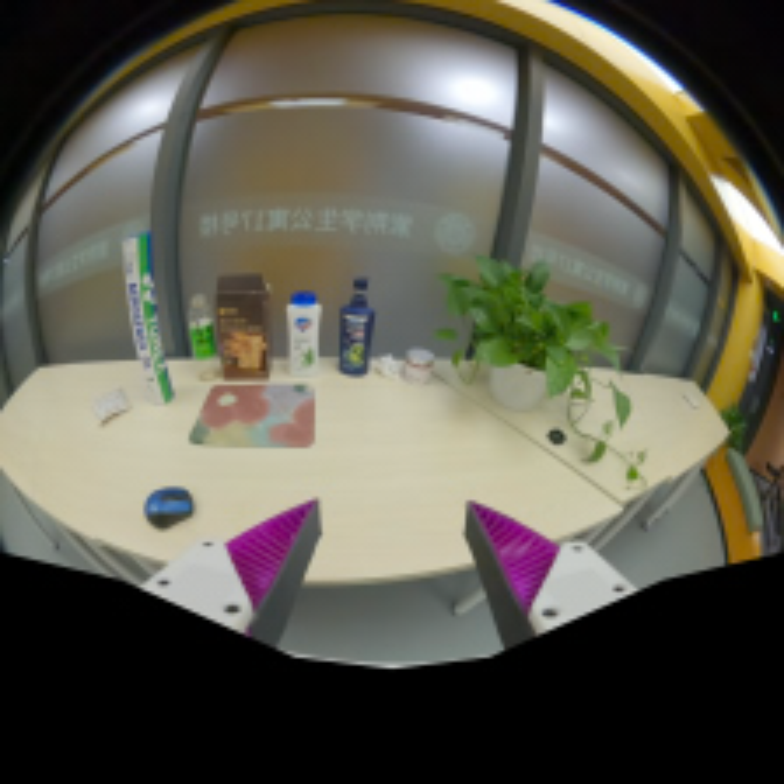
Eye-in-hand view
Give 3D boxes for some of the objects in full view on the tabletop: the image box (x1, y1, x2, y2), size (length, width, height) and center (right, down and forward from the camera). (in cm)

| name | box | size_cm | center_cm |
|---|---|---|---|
| blue computer mouse | [144, 486, 192, 528] | [8.8, 5.1, 3.7] | [-34.0, 17.8, 34.5] |

